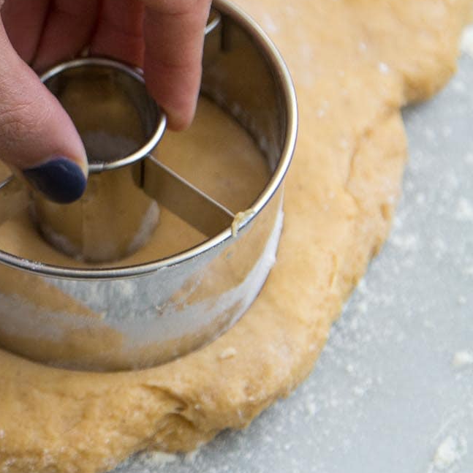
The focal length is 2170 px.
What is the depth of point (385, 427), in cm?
47.4
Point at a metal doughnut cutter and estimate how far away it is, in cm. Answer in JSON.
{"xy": [110, 213], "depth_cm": 46.1}
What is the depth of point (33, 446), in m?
0.46
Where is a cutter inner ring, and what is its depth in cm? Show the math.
Pixel: (106, 107)
Edges: (69, 58), (145, 156)
Span in pixels = √((145 - 69)² + (156 - 58)²) = 124 px
True span ≈ 2.8 cm
Distance from the camera = focal length · true span / span in pixels = 2170 · 2.8 / 124 = 49.0 cm
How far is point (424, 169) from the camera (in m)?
0.52
